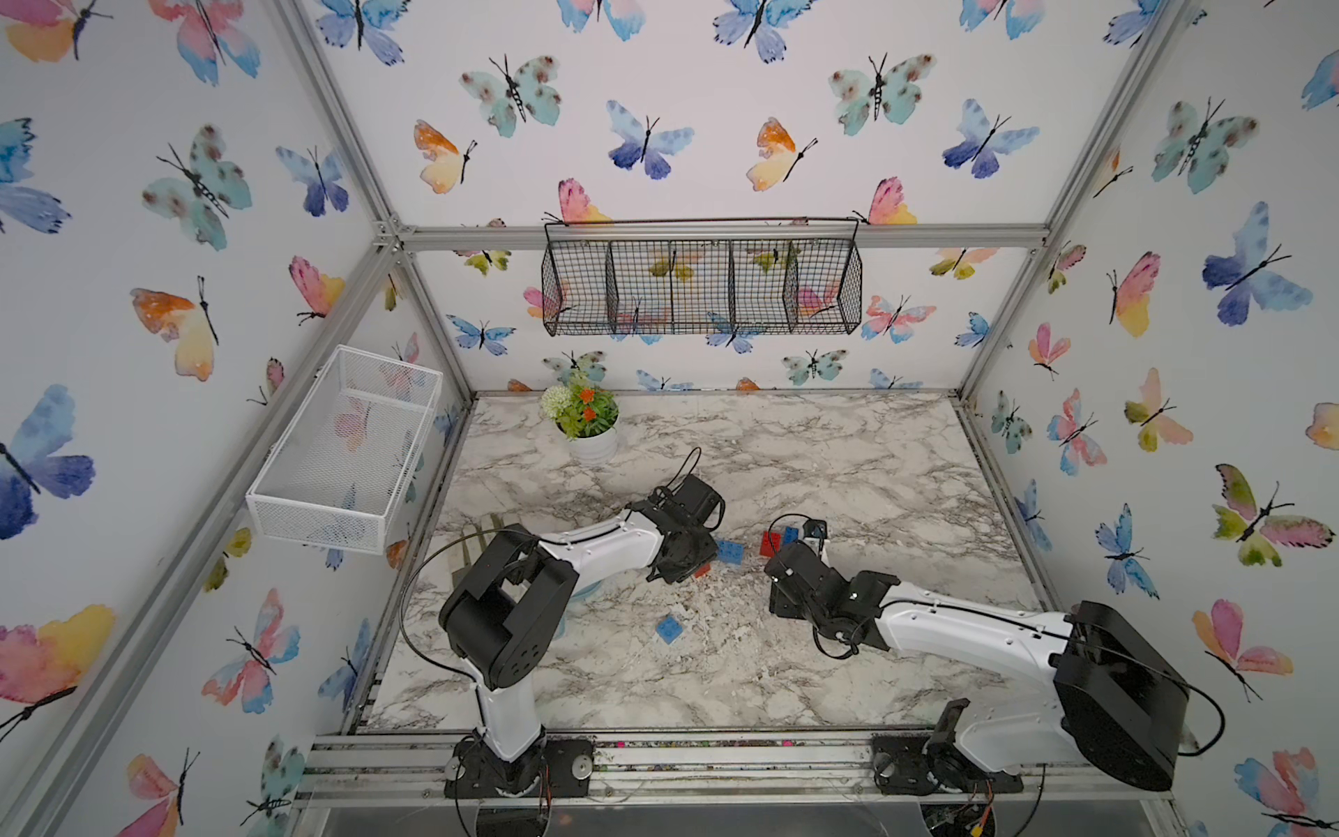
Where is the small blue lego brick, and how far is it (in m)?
(669, 629), 0.872 m
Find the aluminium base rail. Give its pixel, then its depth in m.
(844, 759), 0.767 m
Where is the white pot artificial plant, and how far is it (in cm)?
(589, 418), 99.2 cm
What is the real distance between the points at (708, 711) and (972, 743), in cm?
36.3
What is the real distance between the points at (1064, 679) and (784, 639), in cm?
48.5
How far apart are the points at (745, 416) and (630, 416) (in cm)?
25.9
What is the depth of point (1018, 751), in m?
0.57
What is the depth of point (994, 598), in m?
0.92
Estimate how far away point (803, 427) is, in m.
1.17
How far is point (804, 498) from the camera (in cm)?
105.4
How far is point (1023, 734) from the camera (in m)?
0.54
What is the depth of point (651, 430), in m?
1.17
